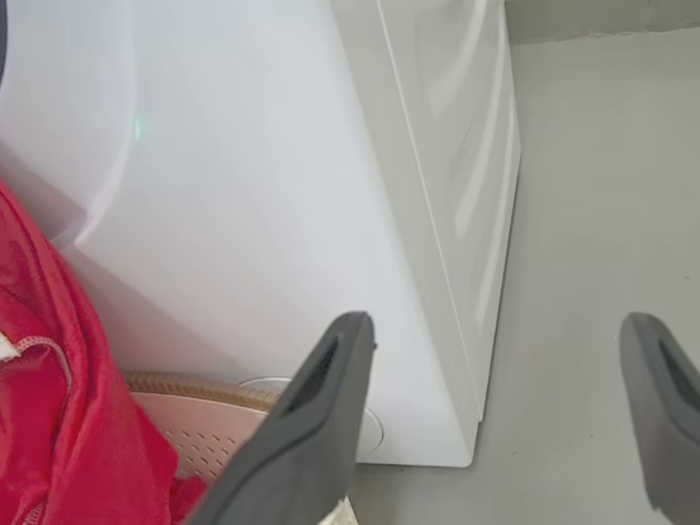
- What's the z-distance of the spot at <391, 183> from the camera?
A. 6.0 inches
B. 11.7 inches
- B
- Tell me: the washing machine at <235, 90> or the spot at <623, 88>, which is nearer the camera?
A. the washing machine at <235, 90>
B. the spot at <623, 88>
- A
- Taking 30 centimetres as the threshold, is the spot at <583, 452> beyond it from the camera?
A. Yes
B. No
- A
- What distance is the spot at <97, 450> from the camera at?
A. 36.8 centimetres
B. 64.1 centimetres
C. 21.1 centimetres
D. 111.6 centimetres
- A
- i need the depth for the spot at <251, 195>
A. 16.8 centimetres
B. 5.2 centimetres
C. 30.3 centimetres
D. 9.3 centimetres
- C
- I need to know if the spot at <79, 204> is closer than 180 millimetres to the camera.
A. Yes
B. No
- B
